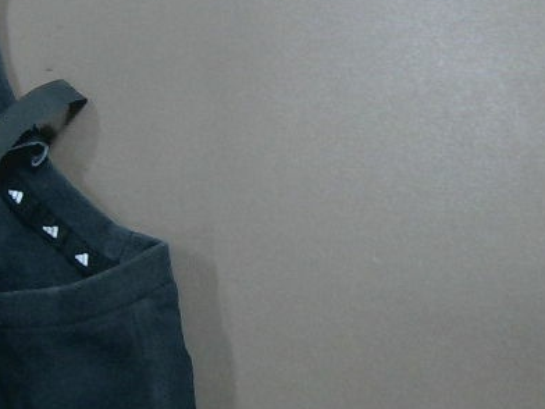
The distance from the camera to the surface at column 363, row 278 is 24 cm.
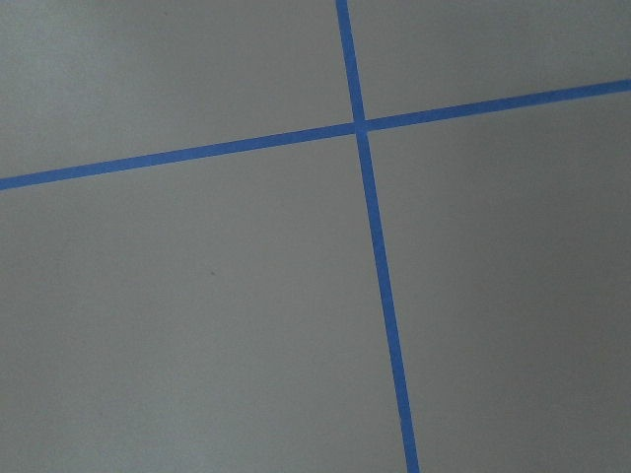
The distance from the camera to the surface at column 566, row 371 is 39 cm.
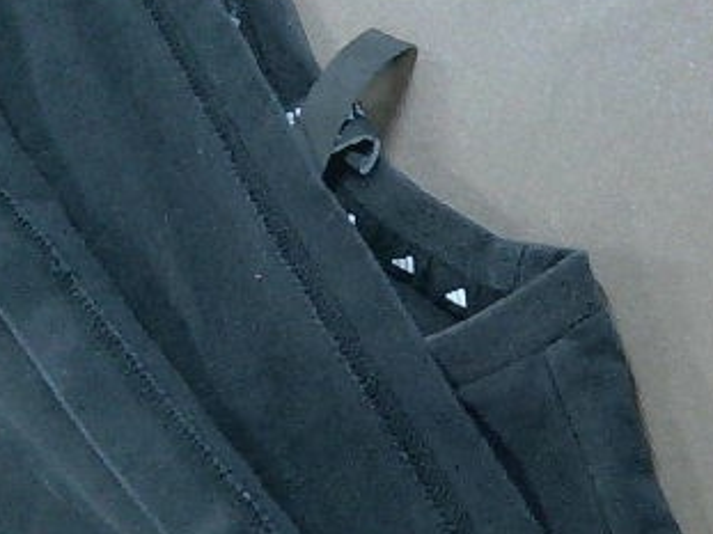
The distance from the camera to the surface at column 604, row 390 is 24 cm.
